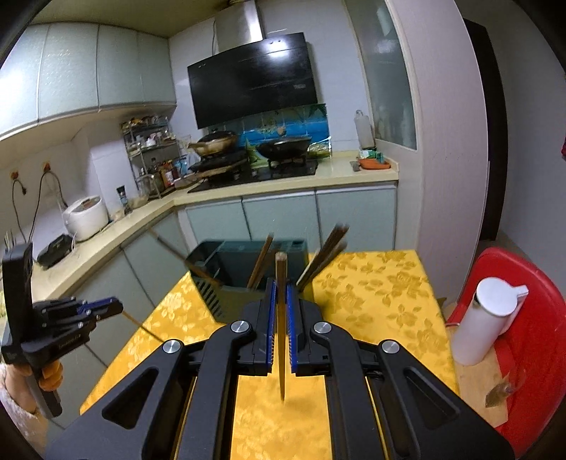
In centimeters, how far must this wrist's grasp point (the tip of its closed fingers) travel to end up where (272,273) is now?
23.8

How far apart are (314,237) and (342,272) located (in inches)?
23.15

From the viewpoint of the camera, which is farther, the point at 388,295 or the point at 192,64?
the point at 192,64

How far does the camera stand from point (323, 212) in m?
1.02

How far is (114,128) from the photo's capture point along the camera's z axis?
1.02m

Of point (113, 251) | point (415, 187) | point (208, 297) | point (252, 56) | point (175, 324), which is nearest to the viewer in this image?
point (208, 297)

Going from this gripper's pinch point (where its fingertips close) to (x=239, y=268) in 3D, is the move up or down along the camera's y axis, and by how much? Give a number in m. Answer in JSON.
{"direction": "down", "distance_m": 0.028}

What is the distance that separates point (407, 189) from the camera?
760 millimetres

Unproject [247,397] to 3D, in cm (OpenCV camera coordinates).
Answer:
(-5.3, 25.9, 26.6)

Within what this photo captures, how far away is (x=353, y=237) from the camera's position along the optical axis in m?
1.05

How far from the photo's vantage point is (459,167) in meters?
0.54

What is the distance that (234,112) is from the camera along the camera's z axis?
1.27m

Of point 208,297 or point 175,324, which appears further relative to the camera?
point 175,324

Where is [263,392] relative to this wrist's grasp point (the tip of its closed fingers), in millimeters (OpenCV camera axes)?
(-29, 214, 143)

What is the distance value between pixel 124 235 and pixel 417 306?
1.09m

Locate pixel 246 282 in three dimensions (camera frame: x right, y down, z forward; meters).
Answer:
(-0.063, 0.092, 0.390)

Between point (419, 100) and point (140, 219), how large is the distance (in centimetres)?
126.3

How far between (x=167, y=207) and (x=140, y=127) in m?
0.67

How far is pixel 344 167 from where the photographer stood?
3.559 feet

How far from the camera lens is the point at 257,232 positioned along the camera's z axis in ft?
3.75

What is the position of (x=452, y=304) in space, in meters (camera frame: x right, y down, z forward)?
(0.849, 0.356, 0.782)

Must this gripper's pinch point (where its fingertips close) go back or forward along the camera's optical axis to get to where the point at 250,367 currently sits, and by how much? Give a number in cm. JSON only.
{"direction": "back", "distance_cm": 7.0}

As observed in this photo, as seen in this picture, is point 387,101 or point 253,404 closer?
point 253,404

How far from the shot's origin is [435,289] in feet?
2.55

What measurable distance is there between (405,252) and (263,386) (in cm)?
47.7

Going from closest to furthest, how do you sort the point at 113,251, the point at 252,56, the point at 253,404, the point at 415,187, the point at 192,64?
the point at 253,404
the point at 415,187
the point at 113,251
the point at 252,56
the point at 192,64

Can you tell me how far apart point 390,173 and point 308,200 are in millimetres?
405
